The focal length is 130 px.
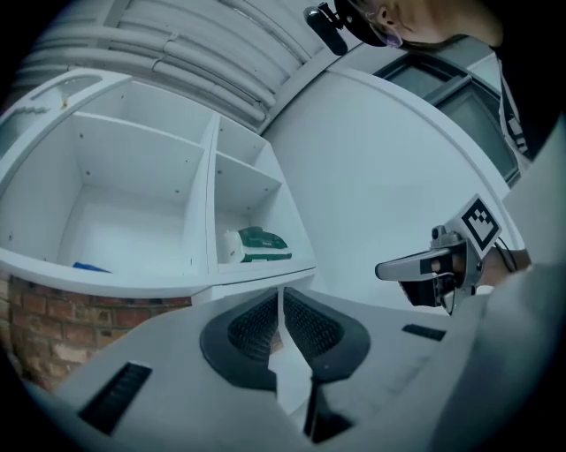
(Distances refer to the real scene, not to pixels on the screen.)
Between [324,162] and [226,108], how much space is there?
3.040ft

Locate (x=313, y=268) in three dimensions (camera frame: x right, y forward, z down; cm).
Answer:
(8.5, 35.8, 12.6)

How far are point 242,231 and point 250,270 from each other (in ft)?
0.299

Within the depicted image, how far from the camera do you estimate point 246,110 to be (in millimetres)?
874

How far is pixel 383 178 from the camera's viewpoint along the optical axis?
521 millimetres

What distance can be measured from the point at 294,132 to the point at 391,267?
1.173 metres

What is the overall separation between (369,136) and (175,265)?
39.66 inches

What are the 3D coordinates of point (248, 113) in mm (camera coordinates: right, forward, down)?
(-283, 906, -921)

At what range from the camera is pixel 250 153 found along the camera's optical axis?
639 mm

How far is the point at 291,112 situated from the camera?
3.453 feet

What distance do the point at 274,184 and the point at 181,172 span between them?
0.306m

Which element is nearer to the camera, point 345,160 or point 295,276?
point 295,276

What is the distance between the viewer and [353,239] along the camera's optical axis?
0.595 m

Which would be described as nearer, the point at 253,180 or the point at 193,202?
the point at 193,202

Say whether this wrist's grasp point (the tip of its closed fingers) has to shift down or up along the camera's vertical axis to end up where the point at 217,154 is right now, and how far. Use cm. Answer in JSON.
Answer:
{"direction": "up", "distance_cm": 23.8}

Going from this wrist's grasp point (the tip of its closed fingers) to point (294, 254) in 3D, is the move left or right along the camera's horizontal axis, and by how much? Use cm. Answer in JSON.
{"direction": "right", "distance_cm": 2.9}

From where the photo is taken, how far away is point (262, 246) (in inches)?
11.61

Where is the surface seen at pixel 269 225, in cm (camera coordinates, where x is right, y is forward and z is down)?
(-5.3, 51.2, 0.6)

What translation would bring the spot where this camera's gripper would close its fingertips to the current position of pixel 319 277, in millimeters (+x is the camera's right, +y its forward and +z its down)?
(97, 250, 101)

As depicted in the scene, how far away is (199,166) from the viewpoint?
0.286 metres

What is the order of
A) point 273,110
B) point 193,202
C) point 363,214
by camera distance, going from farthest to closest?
1. point 273,110
2. point 363,214
3. point 193,202

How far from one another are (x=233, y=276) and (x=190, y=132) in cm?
63.0

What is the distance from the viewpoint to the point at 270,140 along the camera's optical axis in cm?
120.5

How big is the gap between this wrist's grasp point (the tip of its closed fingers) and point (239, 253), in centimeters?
16.3

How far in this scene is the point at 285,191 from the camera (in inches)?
18.73

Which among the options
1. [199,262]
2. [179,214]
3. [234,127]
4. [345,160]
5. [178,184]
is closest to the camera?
[199,262]
